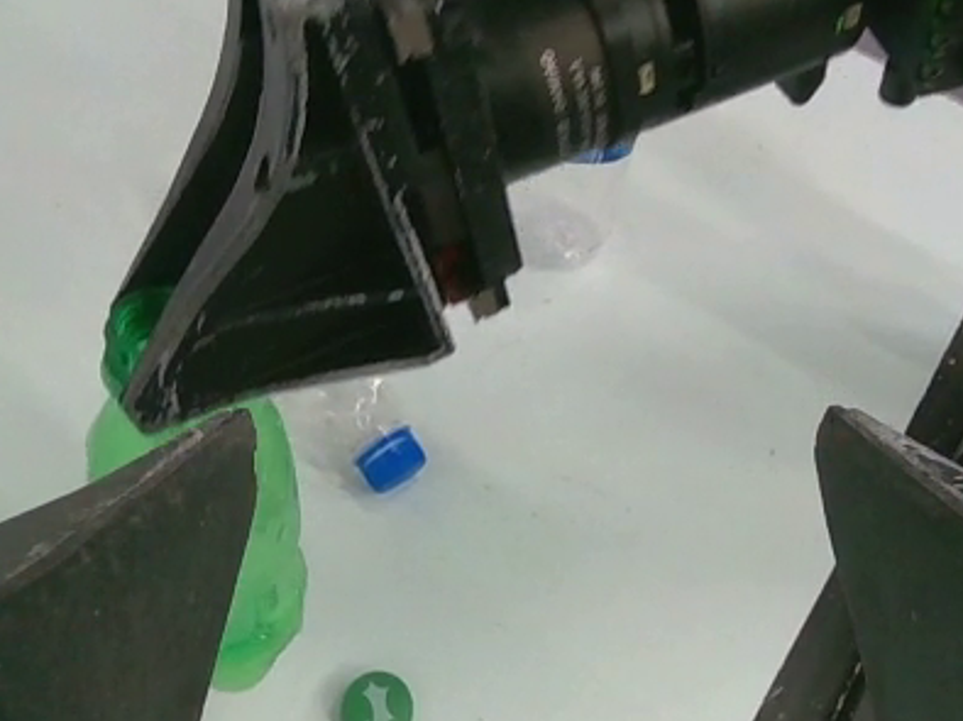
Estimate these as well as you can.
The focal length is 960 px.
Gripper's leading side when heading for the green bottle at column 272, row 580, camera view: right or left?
left
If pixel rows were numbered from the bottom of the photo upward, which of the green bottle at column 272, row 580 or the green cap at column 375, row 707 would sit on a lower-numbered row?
the green cap
